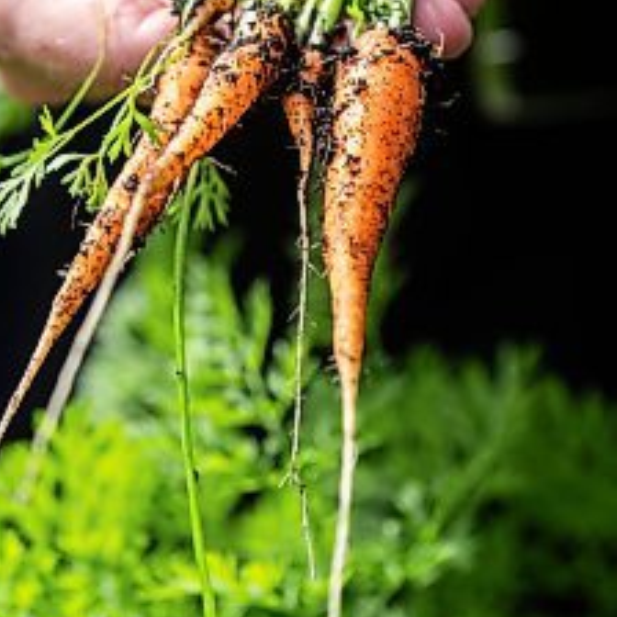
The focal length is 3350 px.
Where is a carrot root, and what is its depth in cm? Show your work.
Location: (367, 174)
Opposite edges: (342, 381), (387, 28)
Apparent size = √((387 − 342)² + (381 − 28)²) = 356 px
True size ≈ 8.6 cm
Depth = focal length × true size / apparent size = 3350 × 8.6 / 356 = 80.9 cm
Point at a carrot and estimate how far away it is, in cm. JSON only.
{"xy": [78, 285], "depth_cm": 80.2}
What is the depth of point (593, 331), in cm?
128.2
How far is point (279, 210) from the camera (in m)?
1.194
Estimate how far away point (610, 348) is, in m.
1.283
